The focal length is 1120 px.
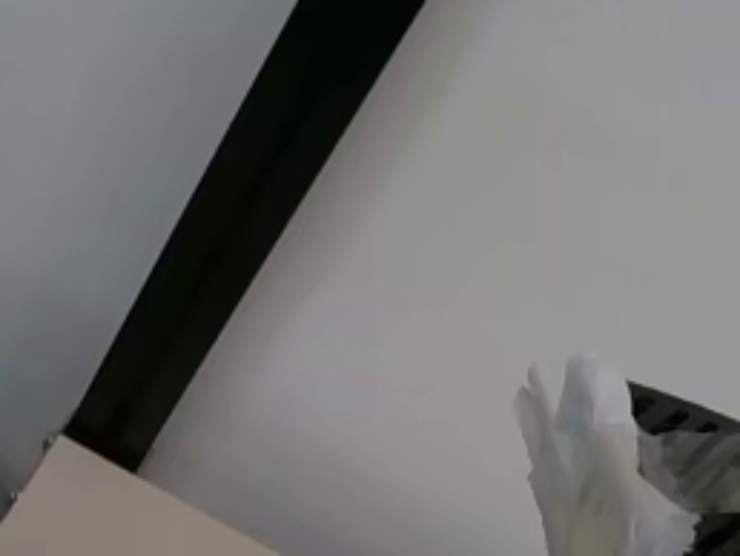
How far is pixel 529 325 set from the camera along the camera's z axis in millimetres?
527

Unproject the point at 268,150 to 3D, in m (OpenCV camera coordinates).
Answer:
(-0.041, -0.049, 0.448)

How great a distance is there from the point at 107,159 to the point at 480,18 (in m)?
0.181

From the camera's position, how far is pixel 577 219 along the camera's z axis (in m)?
0.498

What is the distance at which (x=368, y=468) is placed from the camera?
0.584 meters

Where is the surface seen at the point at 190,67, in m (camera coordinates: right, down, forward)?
(-0.077, -0.089, 0.489)

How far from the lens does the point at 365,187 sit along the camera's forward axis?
507mm

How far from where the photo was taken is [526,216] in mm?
501

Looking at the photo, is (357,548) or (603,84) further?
(357,548)

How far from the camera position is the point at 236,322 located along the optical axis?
21.83 inches

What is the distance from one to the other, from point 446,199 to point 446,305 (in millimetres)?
54

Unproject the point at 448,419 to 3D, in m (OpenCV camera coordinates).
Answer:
(0.039, 0.072, 0.561)

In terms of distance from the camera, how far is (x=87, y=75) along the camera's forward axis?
50.0 centimetres

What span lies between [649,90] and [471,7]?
0.079 m

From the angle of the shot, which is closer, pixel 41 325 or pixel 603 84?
pixel 603 84

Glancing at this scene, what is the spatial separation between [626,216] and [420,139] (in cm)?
9.5

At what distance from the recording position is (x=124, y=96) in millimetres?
502

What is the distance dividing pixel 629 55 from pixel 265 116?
14.7 cm

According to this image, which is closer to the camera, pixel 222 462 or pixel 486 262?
pixel 486 262

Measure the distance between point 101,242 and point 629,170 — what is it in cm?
24.8

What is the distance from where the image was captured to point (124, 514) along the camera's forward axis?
1.712 feet
